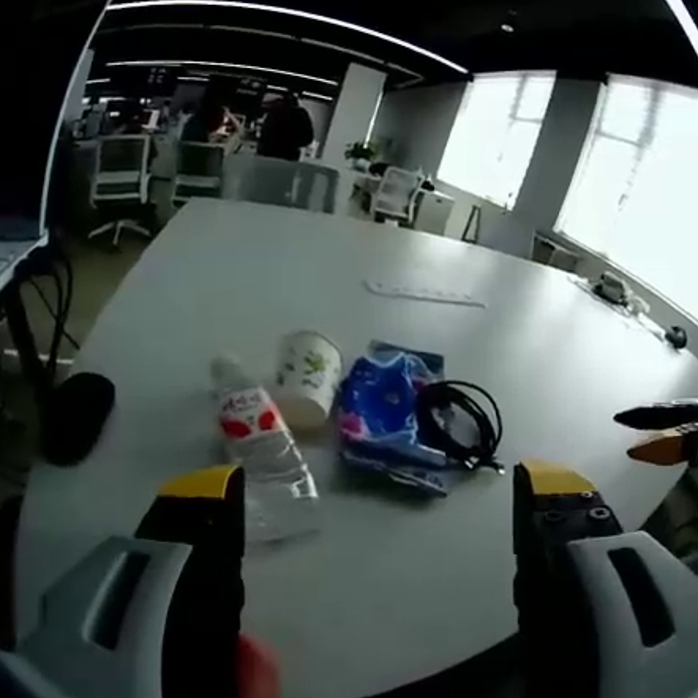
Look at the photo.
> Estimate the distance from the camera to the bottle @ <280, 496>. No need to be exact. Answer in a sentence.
Measured from the camera, the bottle @ <280, 496> is 9 in away.
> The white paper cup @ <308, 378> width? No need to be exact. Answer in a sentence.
Measured across, the white paper cup @ <308, 378> comes to 2 in.
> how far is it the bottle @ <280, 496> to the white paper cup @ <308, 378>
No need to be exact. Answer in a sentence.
In the real scene, the bottle @ <280, 496> and the white paper cup @ <308, 378> are separated by 4 in, point to point.
